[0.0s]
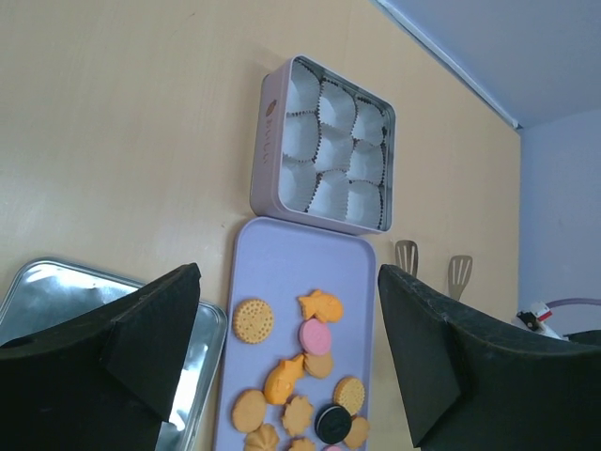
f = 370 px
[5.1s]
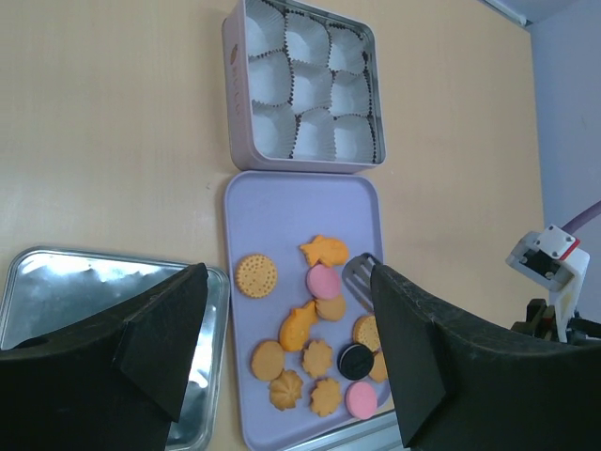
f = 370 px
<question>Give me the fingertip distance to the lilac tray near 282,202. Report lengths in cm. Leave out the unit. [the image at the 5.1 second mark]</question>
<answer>29.5</answer>
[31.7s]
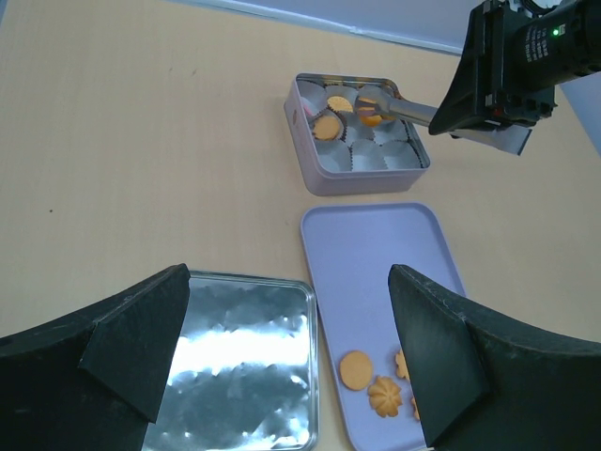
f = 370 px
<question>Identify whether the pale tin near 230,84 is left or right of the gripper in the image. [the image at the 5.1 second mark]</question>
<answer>left</answer>
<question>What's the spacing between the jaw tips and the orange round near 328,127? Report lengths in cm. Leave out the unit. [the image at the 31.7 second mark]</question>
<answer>43.2</answer>
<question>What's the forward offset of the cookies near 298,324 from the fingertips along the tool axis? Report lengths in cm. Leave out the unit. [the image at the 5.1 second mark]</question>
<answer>10.0</answer>
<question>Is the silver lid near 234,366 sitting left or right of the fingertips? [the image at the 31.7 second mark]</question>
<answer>left</answer>
